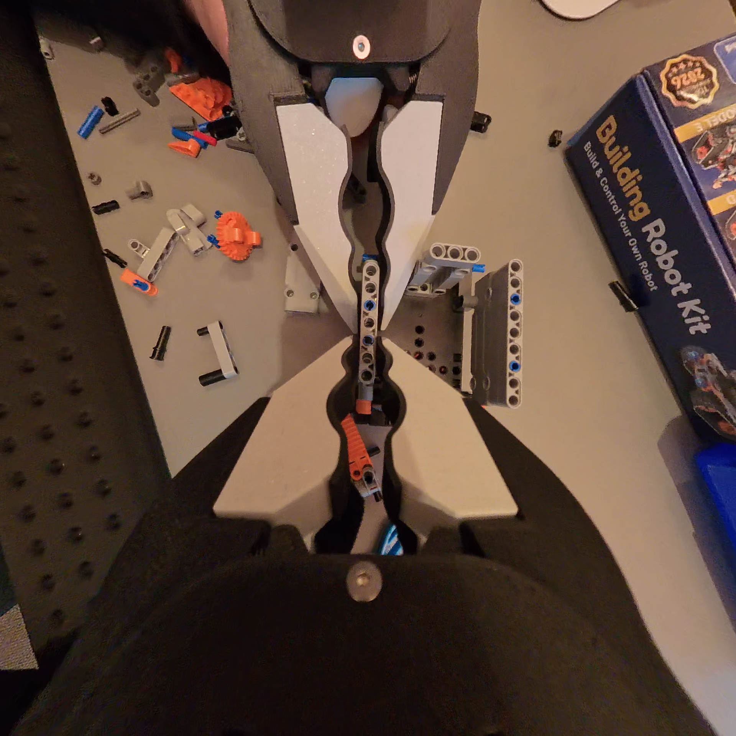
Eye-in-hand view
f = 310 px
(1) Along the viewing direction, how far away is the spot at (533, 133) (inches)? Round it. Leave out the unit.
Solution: 9
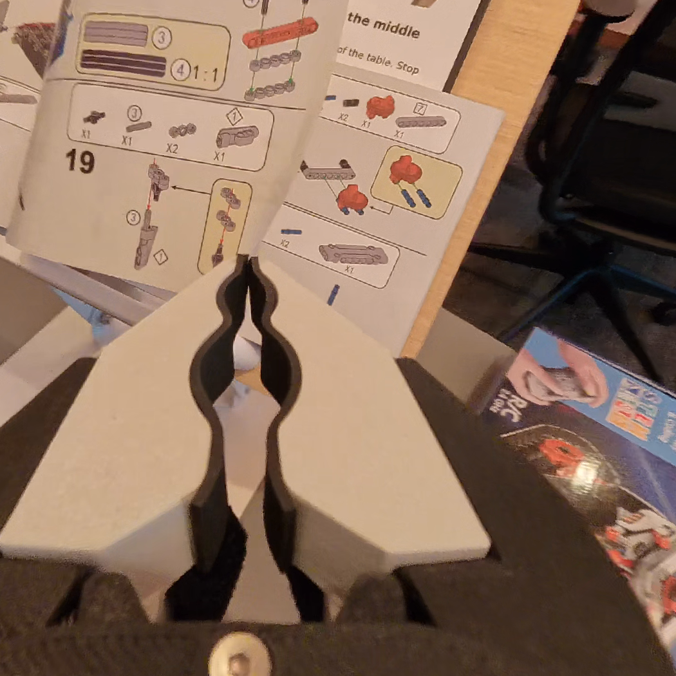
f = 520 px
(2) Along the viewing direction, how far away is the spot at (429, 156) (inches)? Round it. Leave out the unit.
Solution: 8
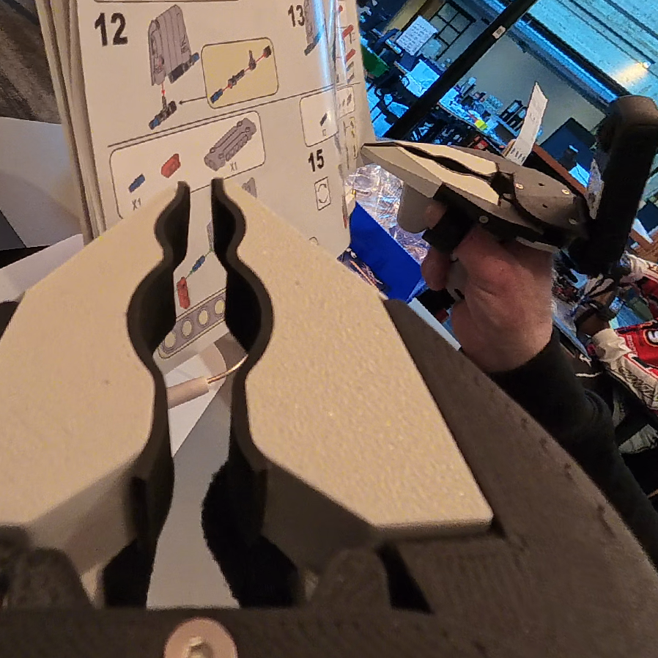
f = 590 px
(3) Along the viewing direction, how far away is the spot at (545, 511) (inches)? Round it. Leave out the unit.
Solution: 3
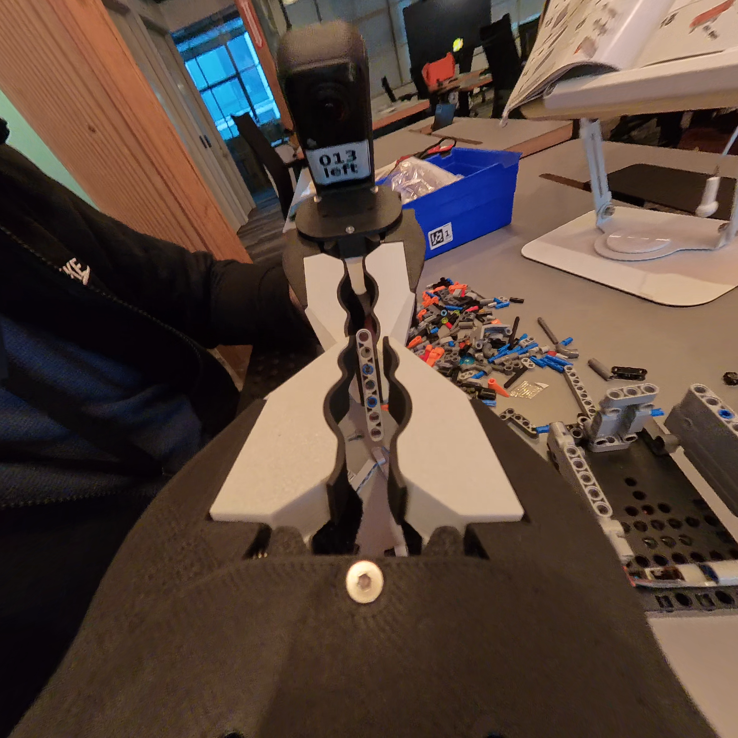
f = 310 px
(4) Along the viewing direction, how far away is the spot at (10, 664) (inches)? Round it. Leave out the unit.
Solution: 7
